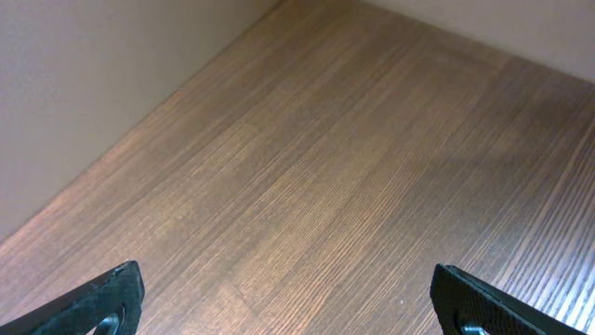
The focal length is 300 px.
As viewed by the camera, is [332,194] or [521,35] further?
[521,35]

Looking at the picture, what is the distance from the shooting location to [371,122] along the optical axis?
41.7cm

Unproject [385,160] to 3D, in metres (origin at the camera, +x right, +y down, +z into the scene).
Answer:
(0.116, -0.008, 0.387)

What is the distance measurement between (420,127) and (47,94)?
0.472 m

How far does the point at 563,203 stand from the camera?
329 millimetres

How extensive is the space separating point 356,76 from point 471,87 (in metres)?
0.162

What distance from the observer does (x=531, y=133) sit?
374mm

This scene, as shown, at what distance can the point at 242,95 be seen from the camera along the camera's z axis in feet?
1.570

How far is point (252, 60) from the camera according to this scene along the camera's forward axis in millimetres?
514

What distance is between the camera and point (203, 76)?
514mm

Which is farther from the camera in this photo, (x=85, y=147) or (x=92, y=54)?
(x=85, y=147)

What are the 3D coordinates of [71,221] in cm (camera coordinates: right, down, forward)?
(-31.1, 7.7, 41.5)

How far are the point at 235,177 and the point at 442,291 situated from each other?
344 mm

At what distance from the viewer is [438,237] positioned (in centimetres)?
33.2

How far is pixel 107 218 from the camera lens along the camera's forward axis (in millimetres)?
409

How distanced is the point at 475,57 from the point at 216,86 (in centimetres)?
40.3

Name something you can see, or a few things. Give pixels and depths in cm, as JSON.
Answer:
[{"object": "pale wall", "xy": [93, 75], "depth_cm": 39.3}]

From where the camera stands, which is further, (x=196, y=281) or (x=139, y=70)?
(x=139, y=70)
